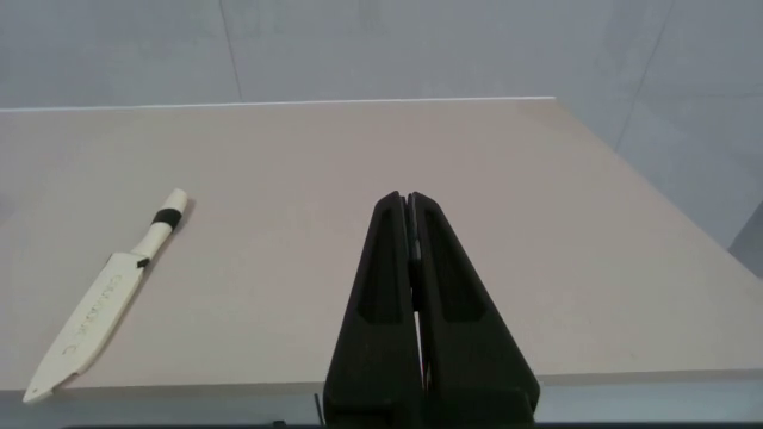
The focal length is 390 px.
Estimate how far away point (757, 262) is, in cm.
106.3
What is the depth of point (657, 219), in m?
0.471
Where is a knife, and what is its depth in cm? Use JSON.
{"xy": [107, 292], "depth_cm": 38.1}
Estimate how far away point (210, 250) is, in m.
0.431
